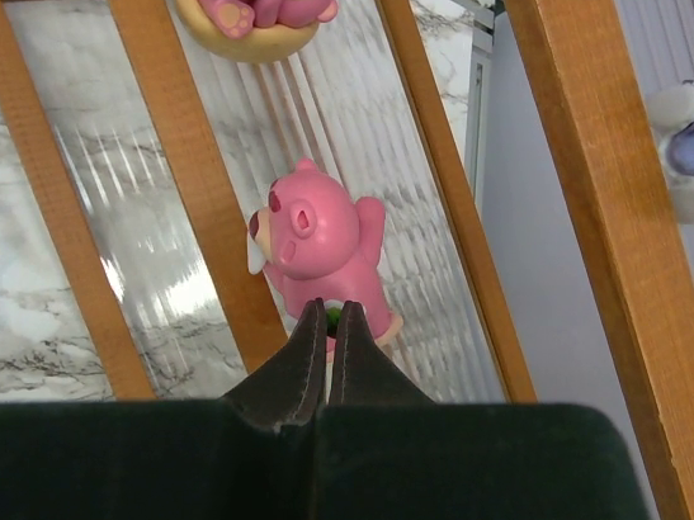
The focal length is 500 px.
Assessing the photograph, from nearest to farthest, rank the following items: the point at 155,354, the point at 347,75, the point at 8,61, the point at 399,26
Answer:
the point at 399,26
the point at 8,61
the point at 155,354
the point at 347,75

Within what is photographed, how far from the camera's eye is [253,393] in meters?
0.082

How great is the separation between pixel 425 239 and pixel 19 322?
0.311 meters

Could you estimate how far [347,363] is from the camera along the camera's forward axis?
0.317 ft

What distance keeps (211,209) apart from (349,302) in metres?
0.079

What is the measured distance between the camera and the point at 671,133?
104 mm

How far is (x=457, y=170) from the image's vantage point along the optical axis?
0.257 m

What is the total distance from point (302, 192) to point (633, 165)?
86 millimetres

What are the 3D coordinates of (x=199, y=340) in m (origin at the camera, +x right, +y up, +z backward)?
(-0.100, -0.055, -0.342)

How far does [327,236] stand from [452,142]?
0.138 metres

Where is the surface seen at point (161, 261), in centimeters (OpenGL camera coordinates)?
(-12.3, -0.1, -33.3)

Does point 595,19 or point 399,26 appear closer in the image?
point 595,19

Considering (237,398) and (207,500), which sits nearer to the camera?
(207,500)

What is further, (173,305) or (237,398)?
(173,305)

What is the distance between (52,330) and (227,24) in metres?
0.221

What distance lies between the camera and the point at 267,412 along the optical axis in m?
0.072

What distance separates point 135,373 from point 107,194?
0.114 m

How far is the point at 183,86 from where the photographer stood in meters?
0.189

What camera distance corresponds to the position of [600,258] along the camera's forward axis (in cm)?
10.3

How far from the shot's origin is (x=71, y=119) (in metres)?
0.311

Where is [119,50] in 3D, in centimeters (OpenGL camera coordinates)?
(-15.1, 14.0, -32.8)

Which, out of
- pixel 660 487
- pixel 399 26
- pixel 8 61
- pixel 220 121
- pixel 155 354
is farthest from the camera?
pixel 220 121

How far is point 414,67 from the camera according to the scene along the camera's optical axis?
0.248 m
